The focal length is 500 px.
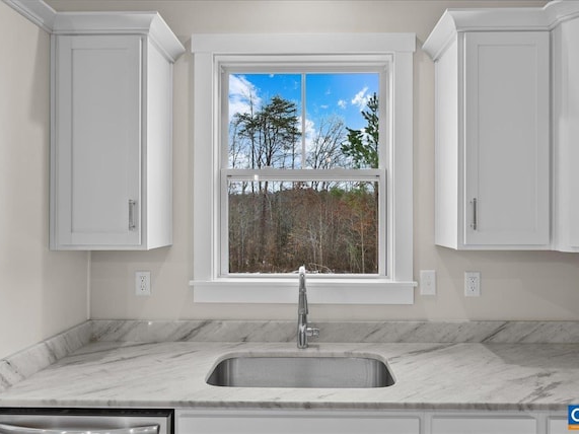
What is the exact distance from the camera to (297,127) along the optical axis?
240 centimetres

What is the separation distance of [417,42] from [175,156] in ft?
3.99

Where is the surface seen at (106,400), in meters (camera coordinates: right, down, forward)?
(-0.57, 0.57, 1.56)

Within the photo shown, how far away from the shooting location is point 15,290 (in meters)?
1.77

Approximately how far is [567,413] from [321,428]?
29.9 inches

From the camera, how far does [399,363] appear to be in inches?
75.3

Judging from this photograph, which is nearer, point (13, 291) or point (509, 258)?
point (13, 291)

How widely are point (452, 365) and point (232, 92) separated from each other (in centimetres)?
156

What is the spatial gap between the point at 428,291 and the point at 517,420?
0.76 m

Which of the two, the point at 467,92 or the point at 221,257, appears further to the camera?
the point at 221,257

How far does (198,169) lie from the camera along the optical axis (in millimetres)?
2278

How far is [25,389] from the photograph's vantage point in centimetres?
165

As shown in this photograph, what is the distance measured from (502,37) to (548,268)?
1033 millimetres

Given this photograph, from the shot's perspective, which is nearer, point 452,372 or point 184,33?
point 452,372

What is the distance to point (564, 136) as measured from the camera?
1843 mm

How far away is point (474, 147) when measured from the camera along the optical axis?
1.90 meters

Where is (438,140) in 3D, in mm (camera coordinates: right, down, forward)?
(663, -340, 2195)

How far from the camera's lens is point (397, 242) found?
7.33ft

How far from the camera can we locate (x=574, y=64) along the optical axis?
1818 millimetres

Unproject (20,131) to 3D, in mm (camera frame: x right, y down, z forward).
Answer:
(-954, -304, 1795)

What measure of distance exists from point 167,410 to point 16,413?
0.47 m
